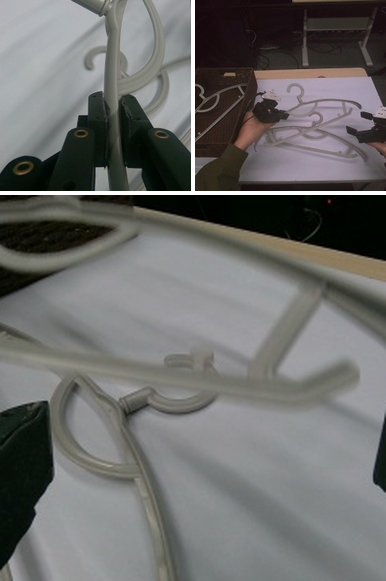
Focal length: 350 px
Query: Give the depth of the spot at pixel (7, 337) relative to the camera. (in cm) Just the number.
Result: 33.6
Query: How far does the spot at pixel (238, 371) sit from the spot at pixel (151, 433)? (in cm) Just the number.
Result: 9.0
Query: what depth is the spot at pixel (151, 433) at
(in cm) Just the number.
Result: 24.8
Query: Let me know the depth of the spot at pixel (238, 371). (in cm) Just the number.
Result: 28.8
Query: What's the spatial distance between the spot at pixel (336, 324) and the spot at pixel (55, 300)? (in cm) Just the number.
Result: 30.4
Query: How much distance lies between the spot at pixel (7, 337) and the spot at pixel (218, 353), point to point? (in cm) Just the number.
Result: 20.8
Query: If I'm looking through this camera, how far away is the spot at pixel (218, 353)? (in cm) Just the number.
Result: 30.8
